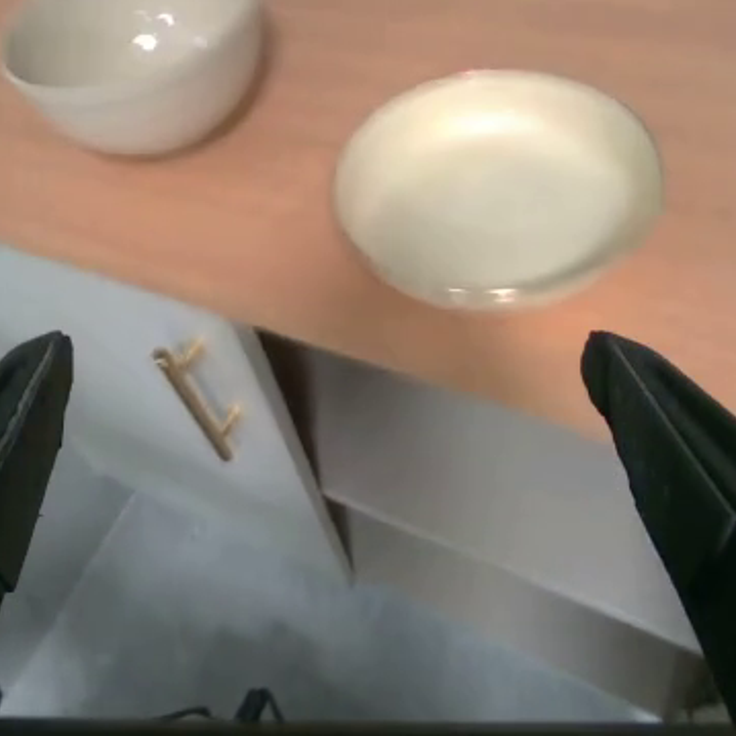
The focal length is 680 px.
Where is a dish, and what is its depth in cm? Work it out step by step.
Pixel: (495, 183)
Edge pixels: (333, 190), (663, 190)
Size in the image = 663 - 333 = 330 px
Physical size ≈ 14.3 cm
Depth = focal length · physical size / size in the image = 680 · 14.3 / 330 = 29.5 cm
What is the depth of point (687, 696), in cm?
63.7
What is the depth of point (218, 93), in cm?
34.8
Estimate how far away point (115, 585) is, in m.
1.07
